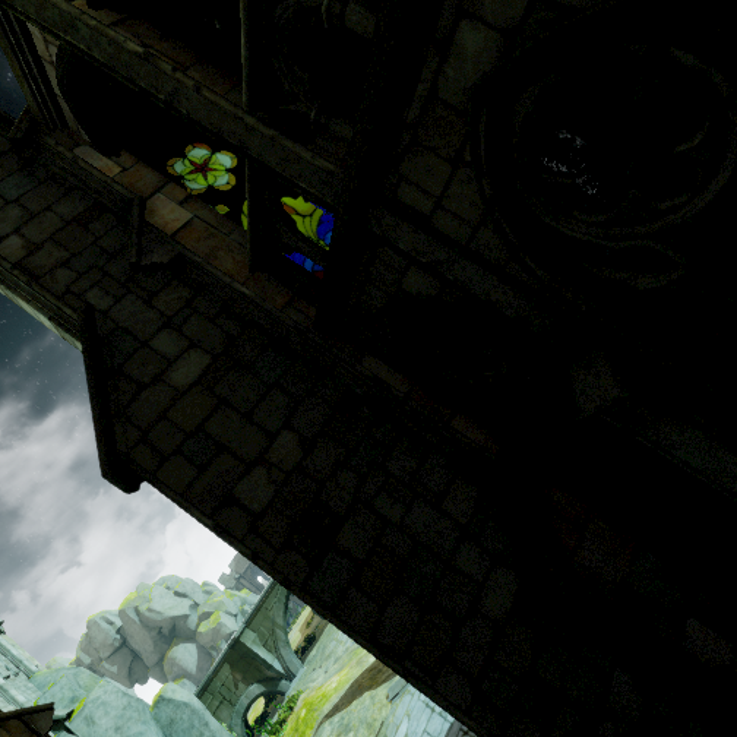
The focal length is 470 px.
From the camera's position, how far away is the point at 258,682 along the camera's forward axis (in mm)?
29496

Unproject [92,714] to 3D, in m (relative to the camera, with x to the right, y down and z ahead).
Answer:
(-10.97, 13.66, 18.03)

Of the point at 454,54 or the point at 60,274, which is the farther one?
the point at 60,274

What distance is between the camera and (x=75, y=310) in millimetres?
5797

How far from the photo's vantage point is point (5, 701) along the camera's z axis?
1720 centimetres

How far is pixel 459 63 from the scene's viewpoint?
2.99 m

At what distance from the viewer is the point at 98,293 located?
6035 millimetres

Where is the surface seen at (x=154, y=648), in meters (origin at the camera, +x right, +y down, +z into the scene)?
(-26.33, 34.08, 55.98)

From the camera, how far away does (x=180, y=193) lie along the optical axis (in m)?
6.81

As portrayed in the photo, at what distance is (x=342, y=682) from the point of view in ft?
62.8

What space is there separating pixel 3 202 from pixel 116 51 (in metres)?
3.33

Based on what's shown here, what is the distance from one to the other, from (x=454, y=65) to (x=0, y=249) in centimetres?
632

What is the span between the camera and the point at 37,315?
242 inches

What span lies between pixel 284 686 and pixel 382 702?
1826 cm

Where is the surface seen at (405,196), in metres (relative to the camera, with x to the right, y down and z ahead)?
(0.30, -1.48, 4.01)

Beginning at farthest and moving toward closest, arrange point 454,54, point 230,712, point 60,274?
point 230,712 > point 60,274 > point 454,54

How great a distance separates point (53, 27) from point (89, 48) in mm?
525

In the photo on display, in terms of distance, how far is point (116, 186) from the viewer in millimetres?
6543

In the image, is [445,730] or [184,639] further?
[184,639]

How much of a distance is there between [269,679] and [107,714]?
13453mm

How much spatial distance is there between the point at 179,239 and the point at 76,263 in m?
1.41

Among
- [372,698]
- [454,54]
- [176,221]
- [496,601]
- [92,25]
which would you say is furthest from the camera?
[372,698]
